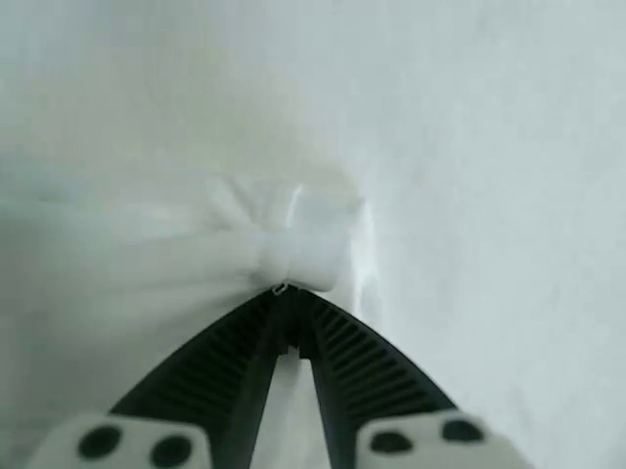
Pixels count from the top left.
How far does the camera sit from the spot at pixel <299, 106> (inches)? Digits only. 4.6
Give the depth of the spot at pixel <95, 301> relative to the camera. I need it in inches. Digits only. 5.0
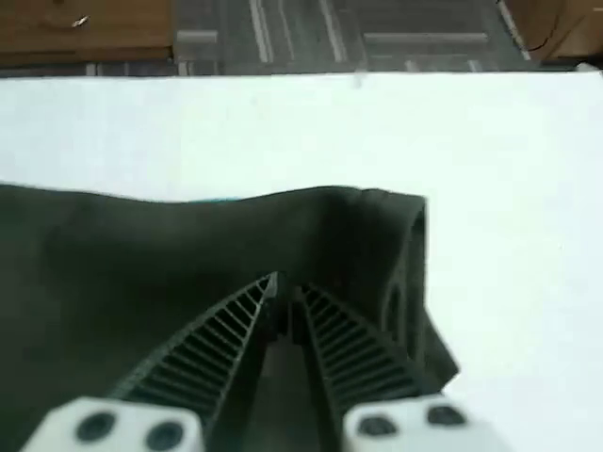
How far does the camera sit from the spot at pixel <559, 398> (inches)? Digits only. 9.2
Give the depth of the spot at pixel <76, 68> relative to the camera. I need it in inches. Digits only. 44.8
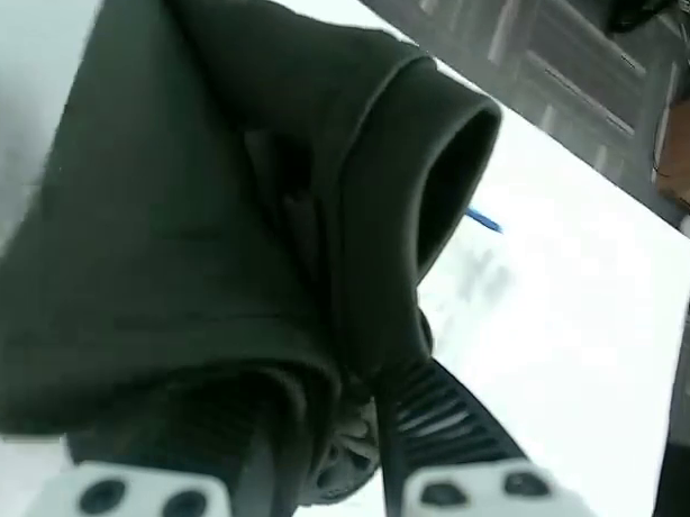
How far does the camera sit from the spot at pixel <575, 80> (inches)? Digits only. 56.5
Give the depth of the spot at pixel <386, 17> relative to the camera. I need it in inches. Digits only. 47.8
